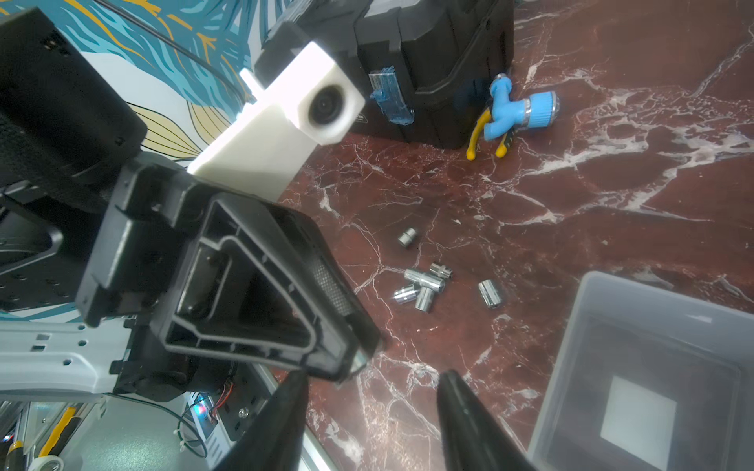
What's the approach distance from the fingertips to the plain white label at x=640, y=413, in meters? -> 0.061 meters
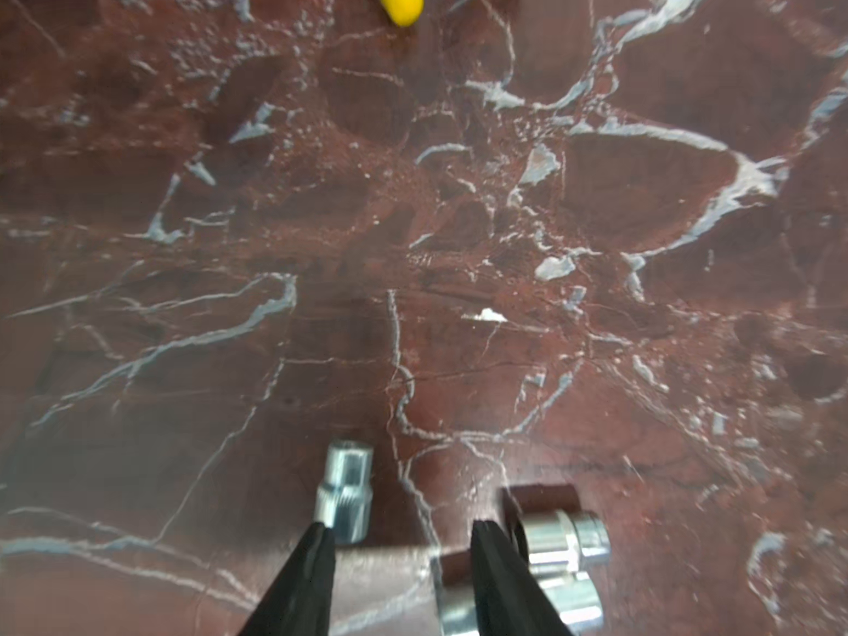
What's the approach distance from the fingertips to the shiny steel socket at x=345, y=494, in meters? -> 0.012 meters
